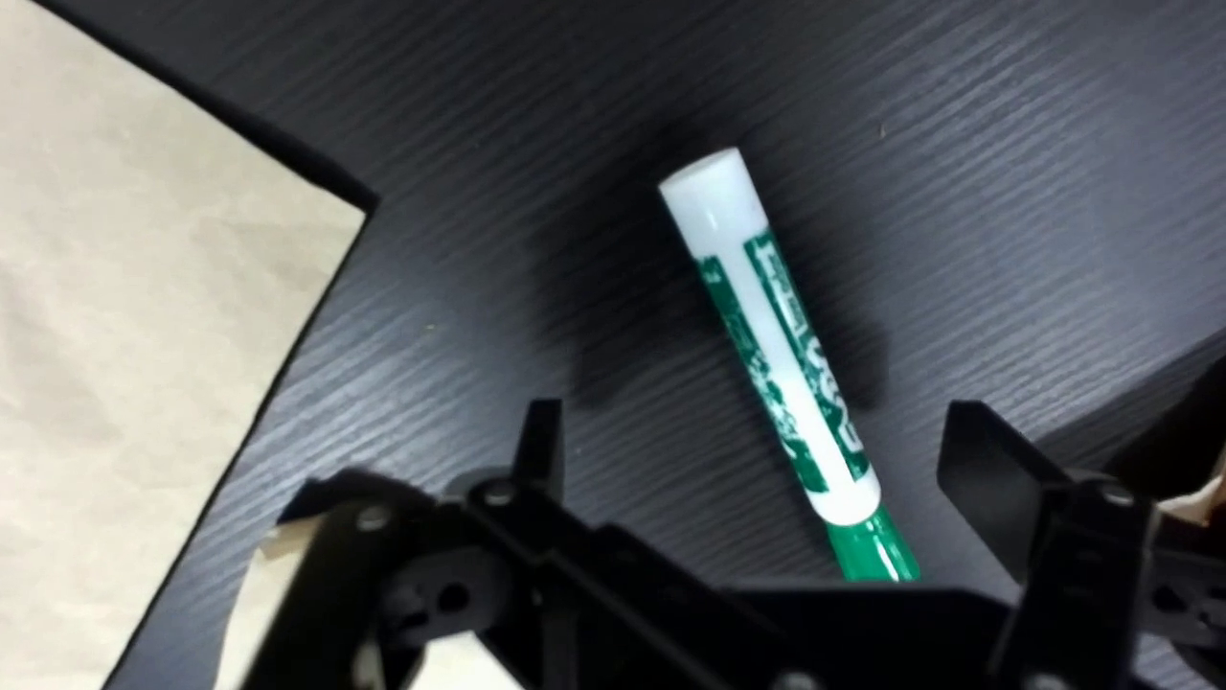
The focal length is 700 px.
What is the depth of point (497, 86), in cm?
15.3
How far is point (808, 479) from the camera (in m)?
0.17
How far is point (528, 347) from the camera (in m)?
0.17
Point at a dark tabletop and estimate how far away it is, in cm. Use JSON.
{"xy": [460, 364], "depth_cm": 17.2}
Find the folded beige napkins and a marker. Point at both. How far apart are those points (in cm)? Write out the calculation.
Folded beige napkins: at (145, 336), depth ~ 16.6 cm
Marker: at (784, 358), depth ~ 15.4 cm
Gap across the image ~ 14.8 cm
Depth gap = 16.6 - 15.4 = 1.2 cm
Total distance = sqrt(gap across the image**2 + depth gap**2) = sqrt(14.8**2 + 1.2**2) = 14.8 cm
